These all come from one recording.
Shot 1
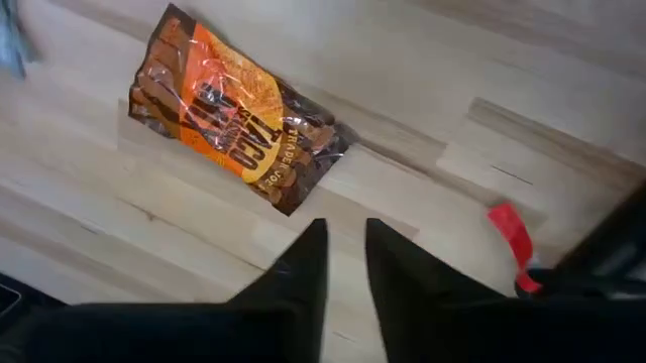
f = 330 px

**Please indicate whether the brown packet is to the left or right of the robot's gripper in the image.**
Left.

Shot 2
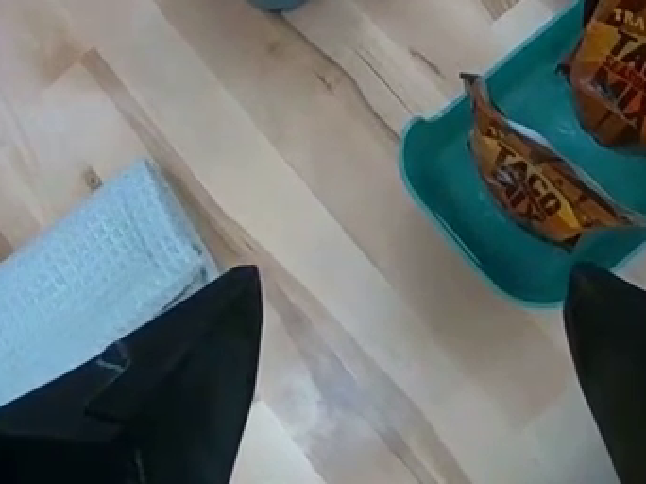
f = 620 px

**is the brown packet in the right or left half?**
Right.

